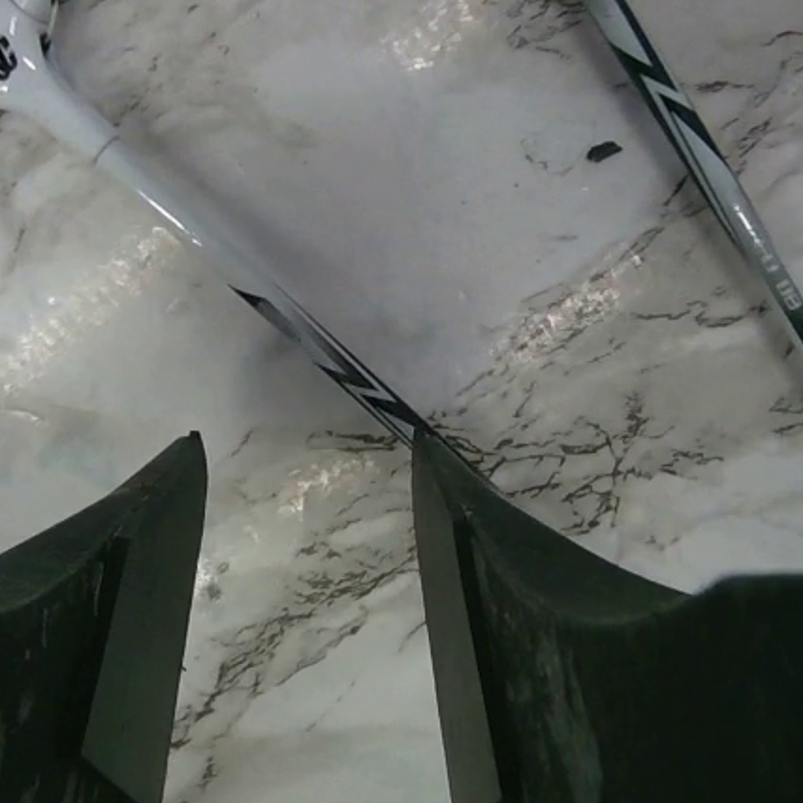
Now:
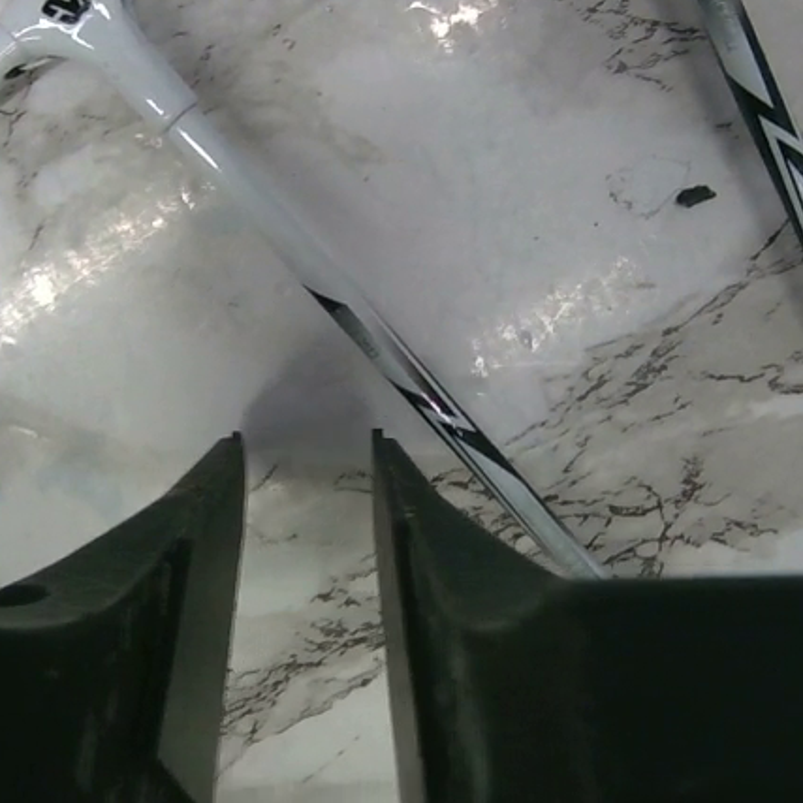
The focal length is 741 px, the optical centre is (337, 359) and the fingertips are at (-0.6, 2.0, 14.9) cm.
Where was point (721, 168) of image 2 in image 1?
[623, 124]
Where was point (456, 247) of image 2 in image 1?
[392, 215]
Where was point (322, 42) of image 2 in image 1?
[253, 44]
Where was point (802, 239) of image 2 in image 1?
[697, 183]
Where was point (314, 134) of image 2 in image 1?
[254, 126]
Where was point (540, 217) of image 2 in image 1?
[465, 182]
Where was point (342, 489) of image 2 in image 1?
[313, 448]
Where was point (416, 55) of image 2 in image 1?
[338, 47]
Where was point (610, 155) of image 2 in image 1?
[521, 121]
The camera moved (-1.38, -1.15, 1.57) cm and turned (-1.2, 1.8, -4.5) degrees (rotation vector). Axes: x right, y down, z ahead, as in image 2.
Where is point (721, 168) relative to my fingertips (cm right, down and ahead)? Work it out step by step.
Match in image 1: (623, 124)
Lens distortion: small
Without the rotation = (623, 124) rotated by (1.2, -1.8, 4.5) degrees = (616, 132)
Shift in x = 616 - 721 = -105 px
Pixels from centre = 616 - 337 = 279 px
Depth = (focal length × move right - pixels from centre × move ahead) / shift = (741 × (-1.38) - 279 × 1.57) / (-105) = (-1022.58 - 438.03) / (-105) = -1460.61 / (-105) = 13.9 cm
Right of the camera = (x - centre x) × depth / focal length = (721 - 337) × 13.9 / 741 = 7.2 cm
Down from the camera = (y - centre y) × depth / focal length = (168 - 359) × 13.9 / 741 = -3.6 cm
Offset = (right, down, depth) - fingertips = (7.2, -3.6, 13.9) - (-0.6, 2.0, 14.9) = (7.8, -5.6, -1.0) cm
Is that point where the fingertips would close? no
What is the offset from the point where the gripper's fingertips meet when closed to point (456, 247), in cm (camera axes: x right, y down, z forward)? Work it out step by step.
Match in image 1: (392, 215)
Lens distortion: small
Without the rotation = (392, 215) rotated by (1.2, -1.8, 4.5) degrees = (381, 203)
Shift in x = 381 - 456 = -75 px
Pixels from centre = 381 - 337 = 44 px
Depth = (focal length × move right - pixels from centre × move ahead) / shift = (741 × (-1.38) - 44 × 1.57) / (-75) = (-1022.58 - 69.08) / (-75) = -1091.66 / (-75) = 14.6 cm
Right of the camera = (x - centre x) × depth / focal length = (456 - 337) × 14.6 / 741 = 2.3 cm
Down from the camera = (y - centre y) × depth / focal length = (247 - 359) × 14.6 / 741 = -2.2 cm
Offset = (right, down, depth) - fingertips = (2.3, -2.2, 14.6) - (-0.6, 2.0, 14.9) = (2.9, -4.2, -0.3) cm
Is that point where the fingertips would close? no
